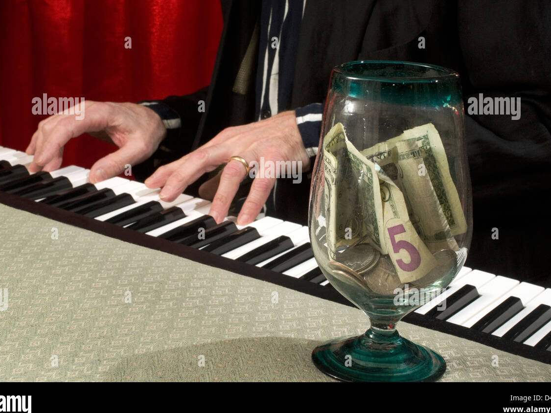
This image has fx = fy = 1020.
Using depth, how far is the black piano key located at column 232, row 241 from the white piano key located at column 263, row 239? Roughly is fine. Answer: Approximately 4cm.
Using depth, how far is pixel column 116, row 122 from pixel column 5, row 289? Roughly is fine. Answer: Approximately 58cm.
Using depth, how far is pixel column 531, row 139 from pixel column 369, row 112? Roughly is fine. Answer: Approximately 65cm.
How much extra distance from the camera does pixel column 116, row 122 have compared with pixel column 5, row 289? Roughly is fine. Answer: That's about 55cm.
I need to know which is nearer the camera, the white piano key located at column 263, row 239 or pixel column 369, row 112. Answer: Pixel column 369, row 112, by the look of it.
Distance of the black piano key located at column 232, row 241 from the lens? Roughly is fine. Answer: About 106cm from the camera.
